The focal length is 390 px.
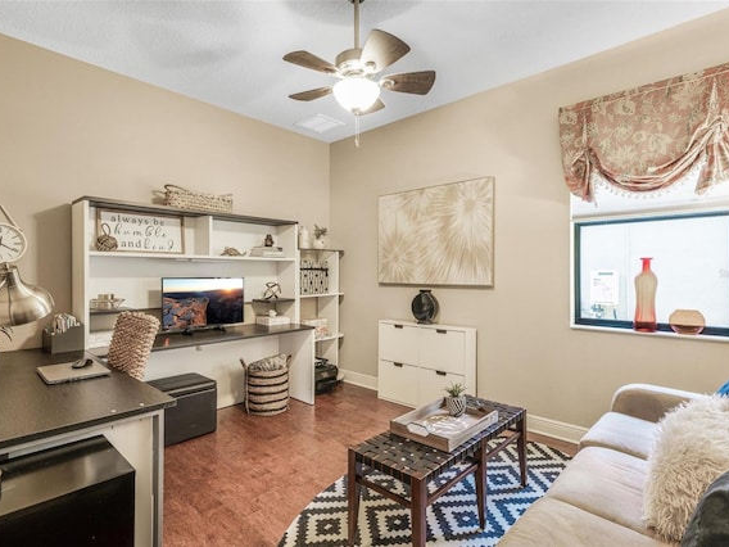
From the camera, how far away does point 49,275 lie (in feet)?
8.94

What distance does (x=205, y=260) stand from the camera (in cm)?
348

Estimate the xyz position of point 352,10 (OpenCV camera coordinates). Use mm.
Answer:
(-75, -1576, 2356)

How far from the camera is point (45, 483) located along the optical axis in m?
1.23

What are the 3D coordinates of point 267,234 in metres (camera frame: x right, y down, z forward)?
(-1.00, -0.40, 4.00)

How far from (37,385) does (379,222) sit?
3145 millimetres

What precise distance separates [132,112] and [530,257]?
3.43 meters

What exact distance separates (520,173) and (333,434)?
8.50ft

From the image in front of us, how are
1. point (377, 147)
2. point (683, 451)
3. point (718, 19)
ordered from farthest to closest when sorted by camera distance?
1. point (377, 147)
2. point (718, 19)
3. point (683, 451)

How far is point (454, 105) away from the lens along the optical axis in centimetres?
363

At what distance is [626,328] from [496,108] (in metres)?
2.02

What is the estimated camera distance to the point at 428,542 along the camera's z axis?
1867 mm

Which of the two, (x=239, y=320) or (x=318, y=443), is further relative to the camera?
(x=239, y=320)

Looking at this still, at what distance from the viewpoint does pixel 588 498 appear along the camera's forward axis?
1.48m

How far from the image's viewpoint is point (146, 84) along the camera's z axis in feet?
10.5

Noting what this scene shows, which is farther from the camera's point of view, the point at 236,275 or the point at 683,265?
the point at 236,275

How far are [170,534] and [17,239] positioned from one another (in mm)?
2168

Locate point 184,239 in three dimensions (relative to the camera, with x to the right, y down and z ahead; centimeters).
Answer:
(-158, -30, 339)

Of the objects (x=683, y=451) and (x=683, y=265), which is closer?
(x=683, y=451)

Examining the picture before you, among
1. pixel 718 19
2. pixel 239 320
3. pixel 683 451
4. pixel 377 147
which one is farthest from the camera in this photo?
pixel 377 147

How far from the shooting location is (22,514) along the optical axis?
110 cm

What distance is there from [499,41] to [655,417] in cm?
250

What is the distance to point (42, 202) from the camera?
2705 mm
